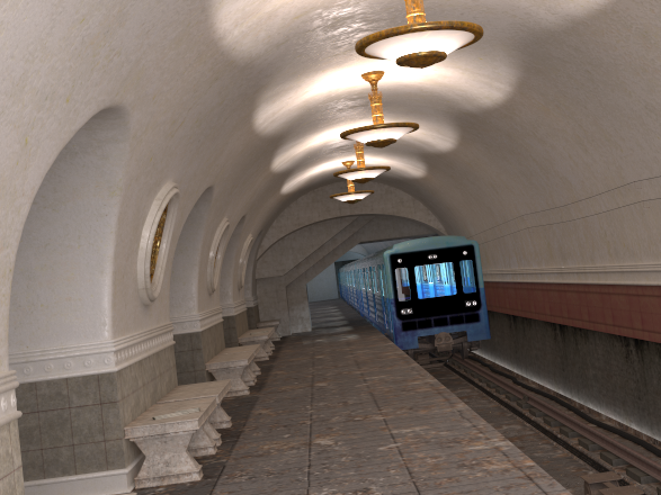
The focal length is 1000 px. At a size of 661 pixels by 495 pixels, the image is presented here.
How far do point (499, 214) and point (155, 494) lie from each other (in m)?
12.3

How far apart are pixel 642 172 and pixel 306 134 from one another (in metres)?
6.63

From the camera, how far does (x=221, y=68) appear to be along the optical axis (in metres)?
8.68

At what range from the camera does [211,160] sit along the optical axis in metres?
11.6

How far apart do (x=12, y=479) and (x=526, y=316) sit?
14.6 meters

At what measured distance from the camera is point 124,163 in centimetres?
775

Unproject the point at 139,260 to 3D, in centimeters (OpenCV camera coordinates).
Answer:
(-177, 12, 935)

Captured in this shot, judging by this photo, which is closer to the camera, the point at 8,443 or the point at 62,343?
the point at 8,443

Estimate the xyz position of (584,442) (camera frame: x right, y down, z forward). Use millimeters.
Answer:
(3215, 2464, 12599)

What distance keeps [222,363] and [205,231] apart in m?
1.91

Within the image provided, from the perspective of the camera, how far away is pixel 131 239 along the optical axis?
8.85 m

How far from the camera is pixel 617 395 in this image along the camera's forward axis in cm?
1388

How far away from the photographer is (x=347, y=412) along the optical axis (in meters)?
11.2

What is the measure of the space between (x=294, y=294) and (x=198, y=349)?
49.4ft

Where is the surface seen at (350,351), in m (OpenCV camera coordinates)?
(0.41, 2.05, 19.80)

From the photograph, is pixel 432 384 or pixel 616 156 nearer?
pixel 616 156

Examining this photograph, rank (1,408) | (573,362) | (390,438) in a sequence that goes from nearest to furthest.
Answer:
(1,408) → (390,438) → (573,362)

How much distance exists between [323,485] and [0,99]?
399cm

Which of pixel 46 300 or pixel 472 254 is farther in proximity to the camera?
pixel 472 254

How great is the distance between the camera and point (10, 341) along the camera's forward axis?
8244 millimetres

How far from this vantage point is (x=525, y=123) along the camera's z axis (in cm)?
1316

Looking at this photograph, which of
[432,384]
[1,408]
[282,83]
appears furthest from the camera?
[432,384]

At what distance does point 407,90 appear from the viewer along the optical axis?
1383 cm
